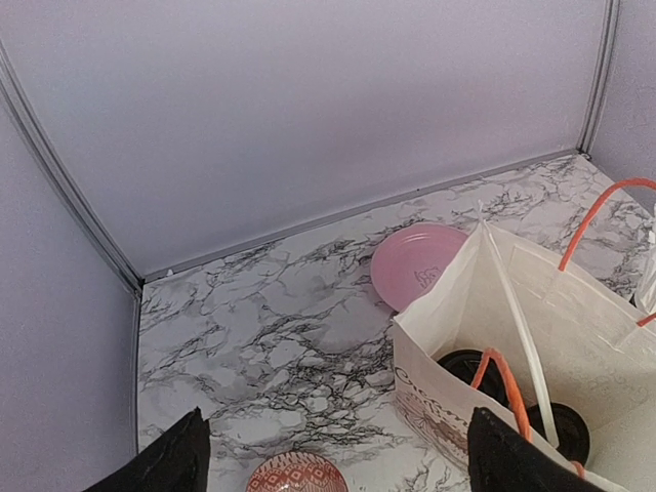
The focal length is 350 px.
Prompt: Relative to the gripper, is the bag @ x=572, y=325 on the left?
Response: no

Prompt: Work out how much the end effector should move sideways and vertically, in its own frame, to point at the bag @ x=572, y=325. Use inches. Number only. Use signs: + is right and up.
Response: [7.5, -2.4]

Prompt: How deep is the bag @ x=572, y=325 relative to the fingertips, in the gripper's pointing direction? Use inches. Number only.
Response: 4.9

